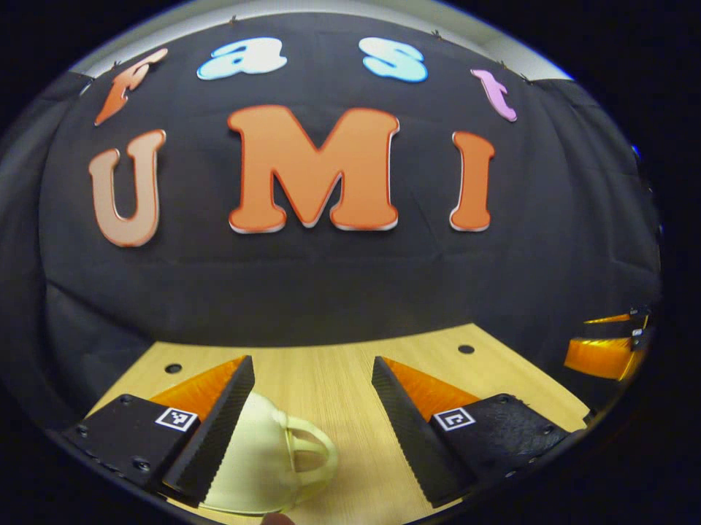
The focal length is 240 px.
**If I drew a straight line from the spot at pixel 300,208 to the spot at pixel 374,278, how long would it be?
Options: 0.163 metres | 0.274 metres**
0.274 metres

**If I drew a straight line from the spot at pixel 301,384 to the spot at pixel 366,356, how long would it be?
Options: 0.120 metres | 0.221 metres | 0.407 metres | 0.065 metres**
0.221 metres

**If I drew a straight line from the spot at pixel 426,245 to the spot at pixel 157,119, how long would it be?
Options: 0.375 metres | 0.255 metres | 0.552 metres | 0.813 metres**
0.813 metres

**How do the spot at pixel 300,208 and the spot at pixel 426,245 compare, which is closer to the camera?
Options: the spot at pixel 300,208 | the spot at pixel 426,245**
the spot at pixel 300,208

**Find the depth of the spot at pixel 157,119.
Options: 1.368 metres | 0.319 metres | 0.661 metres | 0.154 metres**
0.319 metres

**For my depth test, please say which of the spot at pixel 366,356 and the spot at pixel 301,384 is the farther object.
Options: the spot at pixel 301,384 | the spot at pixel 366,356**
the spot at pixel 366,356

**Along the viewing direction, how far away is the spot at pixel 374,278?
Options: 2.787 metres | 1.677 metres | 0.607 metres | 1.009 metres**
0.607 metres

